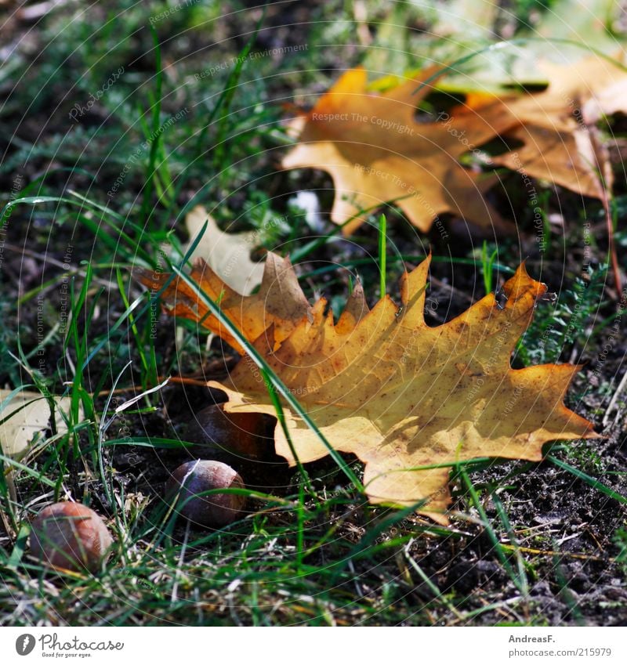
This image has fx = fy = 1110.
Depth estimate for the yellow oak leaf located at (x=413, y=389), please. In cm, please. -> 30.3
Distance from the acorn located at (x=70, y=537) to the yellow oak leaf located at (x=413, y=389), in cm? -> 9.9
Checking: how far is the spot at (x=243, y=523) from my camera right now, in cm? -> 29.5
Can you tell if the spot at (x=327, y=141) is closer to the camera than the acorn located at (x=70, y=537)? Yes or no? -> no
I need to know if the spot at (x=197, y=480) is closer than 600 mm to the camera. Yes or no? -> yes
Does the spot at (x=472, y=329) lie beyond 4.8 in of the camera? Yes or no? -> yes
